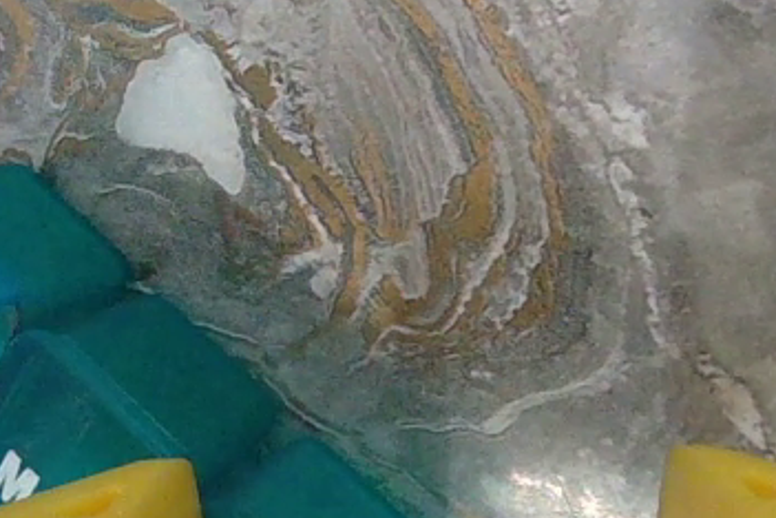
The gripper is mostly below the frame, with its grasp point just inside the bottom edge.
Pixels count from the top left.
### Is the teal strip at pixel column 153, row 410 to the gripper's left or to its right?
left

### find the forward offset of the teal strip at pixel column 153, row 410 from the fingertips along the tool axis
0.8 cm

